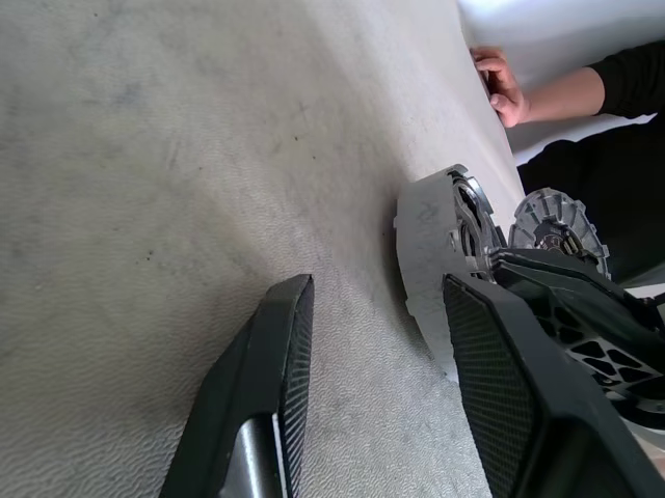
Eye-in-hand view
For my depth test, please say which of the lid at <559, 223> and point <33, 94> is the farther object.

The lid at <559, 223>

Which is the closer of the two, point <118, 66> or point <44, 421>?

Point <44, 421>

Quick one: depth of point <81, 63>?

8.0 centimetres

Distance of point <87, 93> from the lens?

7.9 centimetres

